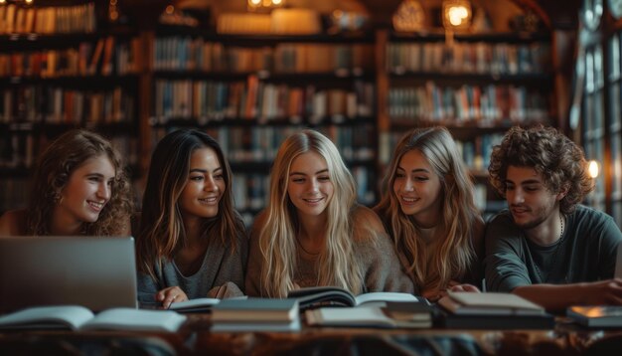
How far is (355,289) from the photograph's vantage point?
2346 millimetres

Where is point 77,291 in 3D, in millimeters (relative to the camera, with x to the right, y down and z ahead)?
(-589, 286, 1688)

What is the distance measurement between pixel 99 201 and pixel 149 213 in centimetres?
19

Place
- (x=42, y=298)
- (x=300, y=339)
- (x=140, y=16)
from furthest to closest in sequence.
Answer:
(x=140, y=16) > (x=42, y=298) > (x=300, y=339)

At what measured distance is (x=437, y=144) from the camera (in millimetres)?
2523

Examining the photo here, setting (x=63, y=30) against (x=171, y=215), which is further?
(x=63, y=30)

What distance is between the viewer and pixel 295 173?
2436 millimetres

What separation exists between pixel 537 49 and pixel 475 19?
96cm

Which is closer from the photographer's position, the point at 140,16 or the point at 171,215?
the point at 171,215

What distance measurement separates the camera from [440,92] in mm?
5359

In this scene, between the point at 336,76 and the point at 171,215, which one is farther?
the point at 336,76

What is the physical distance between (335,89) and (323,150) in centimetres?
317

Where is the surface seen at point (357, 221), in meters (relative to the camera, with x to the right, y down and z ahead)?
(0.17, 0.16, 2.45)

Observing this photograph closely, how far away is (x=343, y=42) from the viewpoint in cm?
551

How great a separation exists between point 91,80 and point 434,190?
3749mm

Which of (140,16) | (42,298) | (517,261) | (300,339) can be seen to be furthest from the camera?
(140,16)

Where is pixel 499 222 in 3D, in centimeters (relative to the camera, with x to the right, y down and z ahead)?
(66, 16, 236)

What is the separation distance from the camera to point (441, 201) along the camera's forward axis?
256 cm

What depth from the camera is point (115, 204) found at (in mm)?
2645

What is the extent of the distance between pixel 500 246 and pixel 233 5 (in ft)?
15.6

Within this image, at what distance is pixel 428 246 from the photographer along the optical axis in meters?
2.50

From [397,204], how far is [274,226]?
491mm

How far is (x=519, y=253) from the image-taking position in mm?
2252
